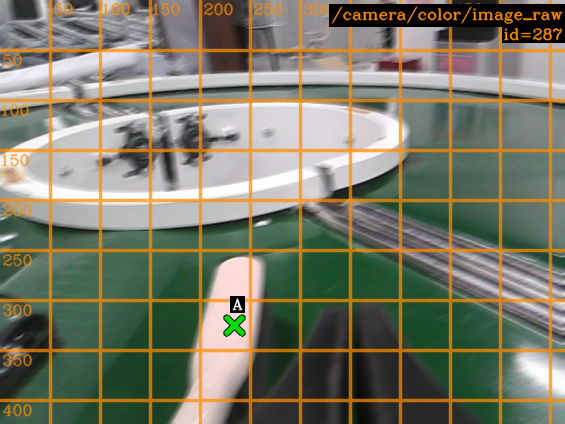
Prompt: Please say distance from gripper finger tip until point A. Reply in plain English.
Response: The separation between the fingertips and point A measures 23.5 cm.

